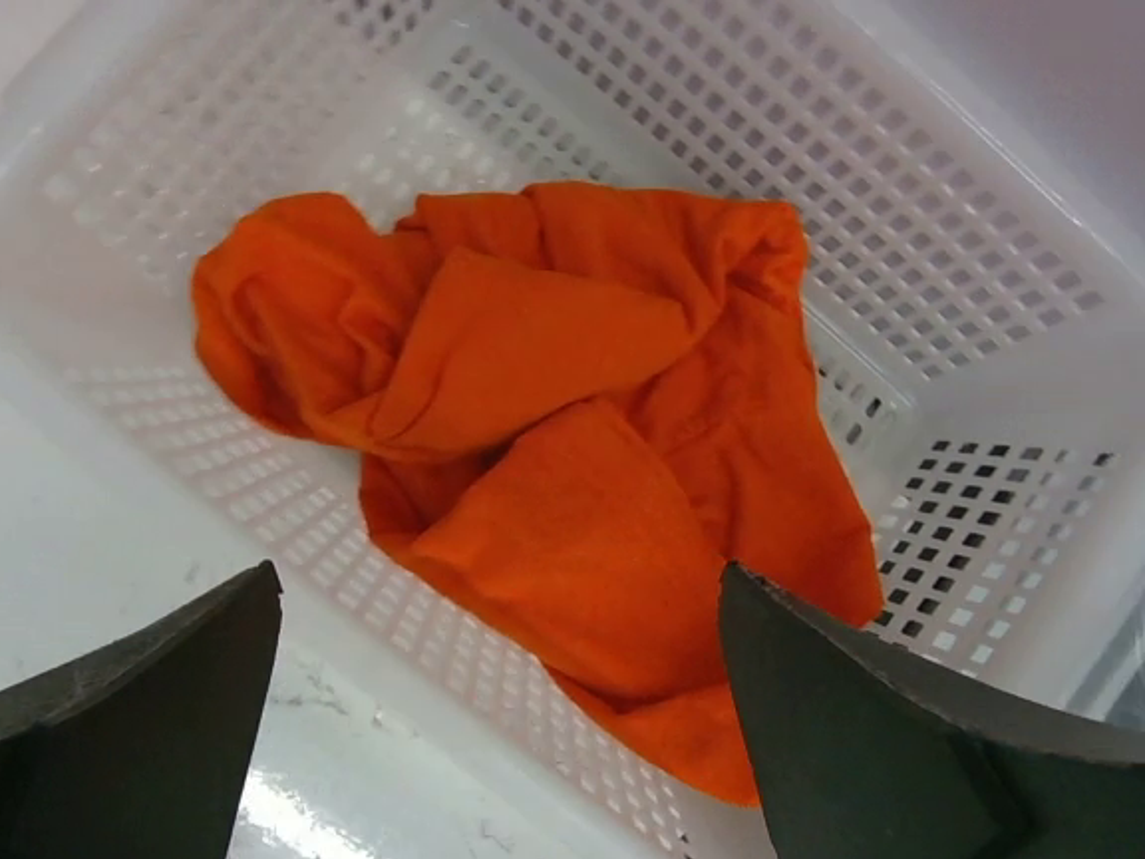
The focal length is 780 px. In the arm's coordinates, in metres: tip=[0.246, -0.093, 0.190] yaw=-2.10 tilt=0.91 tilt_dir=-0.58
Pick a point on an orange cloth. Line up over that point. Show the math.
Orange cloth: pixel (563, 368)
Where the gripper would land: (472, 555)
Gap right in the image ≈ 0.032 m
Gap up in the image ≈ 0.066 m
Image right, in the arm's axes = (cos(yaw), sin(yaw)) = (cos(-2.10), sin(-2.10)) = (-0.505, -0.863)
Image up, in the arm's axes = (-sin(yaw), cos(yaw)) = (0.863, -0.505)
Move = gap right × image right + gap up × image up = 0.032 × (-0.505, -0.863) + 0.066 × (0.863, -0.505) = (0.041, -0.061) m
New position = tip + move = (0.246, -0.093) + (0.041, -0.061) = (0.287, -0.154) m
Length of the move = √(0.041² + (-0.061)²) = 0.073 m
Lined up before moving (within 0.02 m)? 0.073 ≥ 0.02, so no
